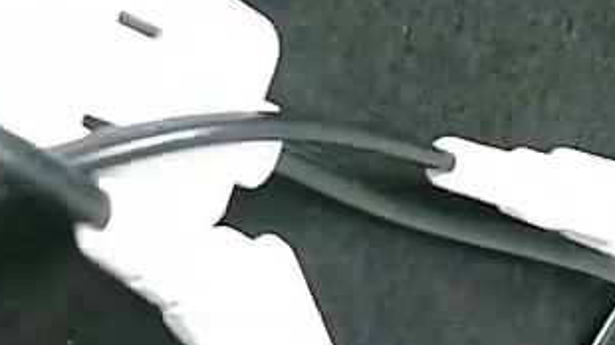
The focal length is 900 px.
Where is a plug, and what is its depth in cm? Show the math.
Pixel: (612, 205)
Endpoints: (547, 229), (570, 149)
Size in the image = √((570 - 547)² + (229 - 149)²) = 83 px
Real size ≈ 1.3 cm
Depth = focal length · real size / size in the image = 900 · 1.3 / 83 = 14.1 cm
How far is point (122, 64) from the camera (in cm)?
10.0
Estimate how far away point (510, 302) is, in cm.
16.0
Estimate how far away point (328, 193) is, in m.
0.13
